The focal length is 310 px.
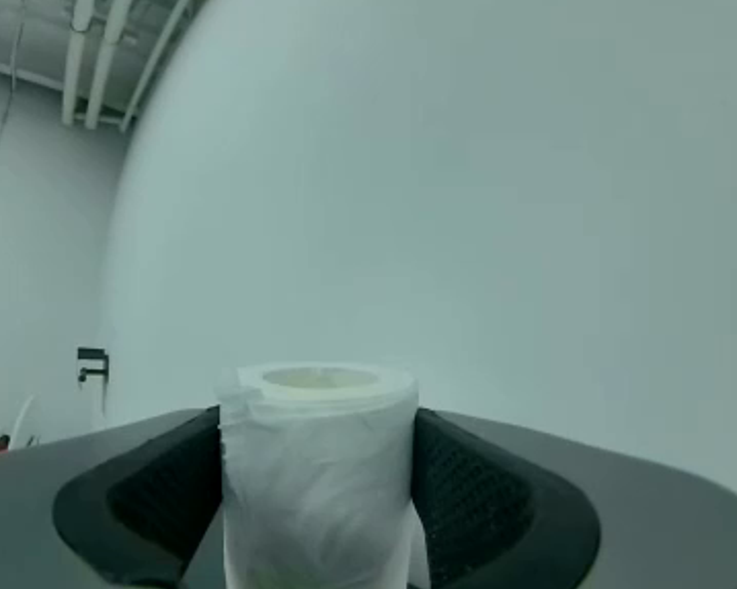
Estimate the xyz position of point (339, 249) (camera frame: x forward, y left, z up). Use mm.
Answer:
(192, 18, 28)

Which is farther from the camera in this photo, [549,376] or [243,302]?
[243,302]

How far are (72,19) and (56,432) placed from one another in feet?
7.170

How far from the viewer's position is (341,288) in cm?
18.8

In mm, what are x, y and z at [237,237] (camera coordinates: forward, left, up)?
(284, 129, 56)

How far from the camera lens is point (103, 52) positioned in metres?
0.900

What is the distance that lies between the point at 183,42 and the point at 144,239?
0.950 metres

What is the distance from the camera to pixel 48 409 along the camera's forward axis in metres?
1.190

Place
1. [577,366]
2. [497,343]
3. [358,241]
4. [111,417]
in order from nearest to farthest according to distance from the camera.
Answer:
[577,366]
[497,343]
[358,241]
[111,417]

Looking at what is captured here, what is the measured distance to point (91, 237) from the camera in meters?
1.443

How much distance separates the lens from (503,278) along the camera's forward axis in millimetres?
130

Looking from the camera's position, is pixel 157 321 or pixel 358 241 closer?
pixel 358 241

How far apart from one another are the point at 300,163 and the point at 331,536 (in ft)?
0.771

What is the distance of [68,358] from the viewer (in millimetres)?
1311

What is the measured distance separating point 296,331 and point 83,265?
2.048m

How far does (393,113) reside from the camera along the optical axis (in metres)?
0.175

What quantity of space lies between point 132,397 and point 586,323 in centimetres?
72.9

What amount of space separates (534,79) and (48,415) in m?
2.321

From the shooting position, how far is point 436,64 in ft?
0.515

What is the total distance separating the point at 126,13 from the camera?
76.3 centimetres

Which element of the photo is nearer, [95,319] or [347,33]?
[347,33]

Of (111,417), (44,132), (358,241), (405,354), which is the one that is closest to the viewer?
(405,354)

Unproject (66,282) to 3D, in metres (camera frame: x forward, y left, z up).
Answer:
(1.330, 1.763, 0.034)
